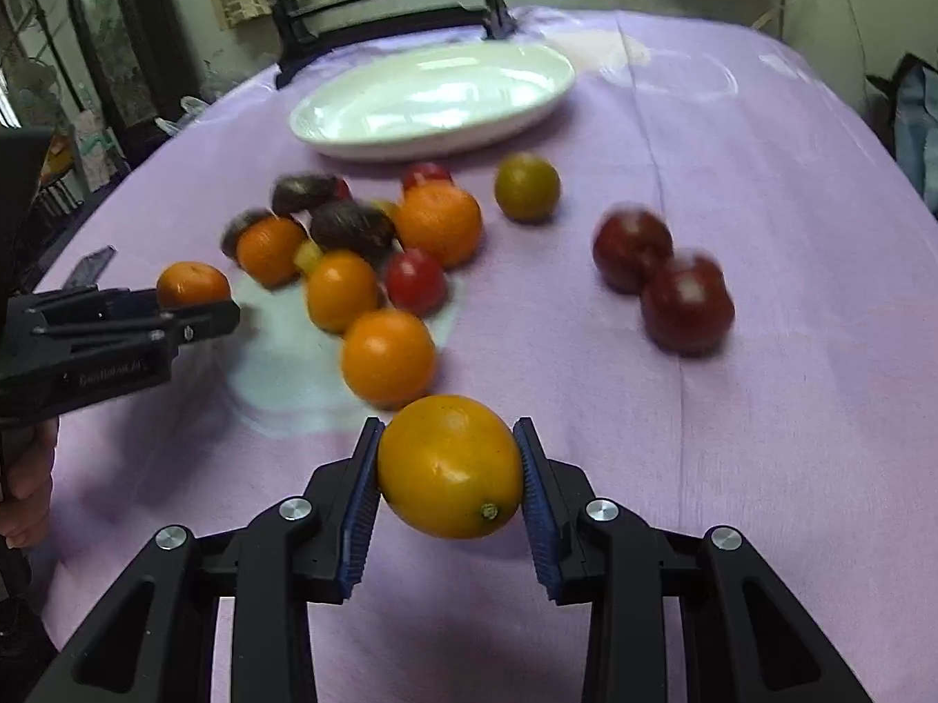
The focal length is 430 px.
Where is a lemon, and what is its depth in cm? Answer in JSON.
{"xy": [450, 467], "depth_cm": 8.8}
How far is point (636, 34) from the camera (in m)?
0.41
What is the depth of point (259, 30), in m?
1.14
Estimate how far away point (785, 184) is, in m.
0.21
